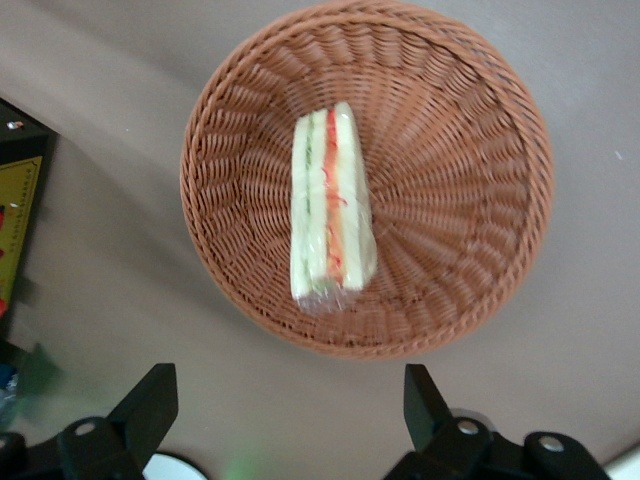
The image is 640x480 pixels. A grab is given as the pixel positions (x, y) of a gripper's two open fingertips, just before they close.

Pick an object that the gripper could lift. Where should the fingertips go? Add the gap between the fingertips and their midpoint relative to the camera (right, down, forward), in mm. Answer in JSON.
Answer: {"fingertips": [[281, 255], [373, 229]], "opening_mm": 70, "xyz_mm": [2, -2, 275]}

